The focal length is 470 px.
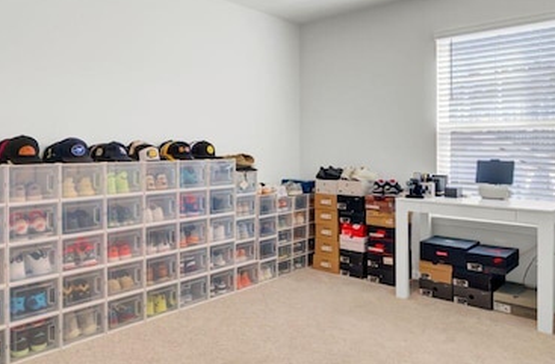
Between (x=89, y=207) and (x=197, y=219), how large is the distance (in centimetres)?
88

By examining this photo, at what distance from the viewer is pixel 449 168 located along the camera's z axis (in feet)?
14.2

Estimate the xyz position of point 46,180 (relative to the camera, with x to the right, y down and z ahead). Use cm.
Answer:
(-139, -1, 275)

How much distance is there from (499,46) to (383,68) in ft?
3.33

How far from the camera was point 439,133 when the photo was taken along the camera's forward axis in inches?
172

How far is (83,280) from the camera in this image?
2.96 meters

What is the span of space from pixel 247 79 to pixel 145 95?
1238 mm

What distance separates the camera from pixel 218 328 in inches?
124

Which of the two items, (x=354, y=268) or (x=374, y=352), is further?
(x=354, y=268)

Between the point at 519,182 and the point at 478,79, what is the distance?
91cm

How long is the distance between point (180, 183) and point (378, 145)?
212 cm

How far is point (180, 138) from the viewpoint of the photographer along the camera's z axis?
3.99 m

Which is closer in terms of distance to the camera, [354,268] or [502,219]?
[502,219]

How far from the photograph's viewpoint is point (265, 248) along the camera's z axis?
4.29 meters

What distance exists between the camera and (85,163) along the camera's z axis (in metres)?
2.90

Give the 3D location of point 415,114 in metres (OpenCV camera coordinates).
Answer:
(1.25, -0.63, 4.46)

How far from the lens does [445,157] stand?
4.35 m

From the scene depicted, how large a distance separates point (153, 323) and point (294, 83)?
3.02 m

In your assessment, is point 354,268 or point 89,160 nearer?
point 89,160

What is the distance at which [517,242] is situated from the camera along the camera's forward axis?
3922 mm

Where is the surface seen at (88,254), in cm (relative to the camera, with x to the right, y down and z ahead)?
(-121, 46, 296)

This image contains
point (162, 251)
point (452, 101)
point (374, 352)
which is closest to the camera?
point (374, 352)

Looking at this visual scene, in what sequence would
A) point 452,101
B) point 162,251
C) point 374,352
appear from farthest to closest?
point 452,101 > point 162,251 > point 374,352
